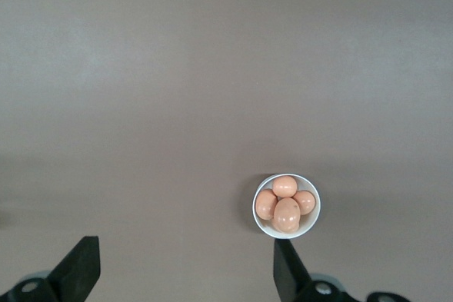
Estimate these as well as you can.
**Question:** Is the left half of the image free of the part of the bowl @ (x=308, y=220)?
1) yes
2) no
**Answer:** 1

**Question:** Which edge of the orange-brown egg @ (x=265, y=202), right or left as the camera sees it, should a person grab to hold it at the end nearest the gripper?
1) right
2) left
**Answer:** 2

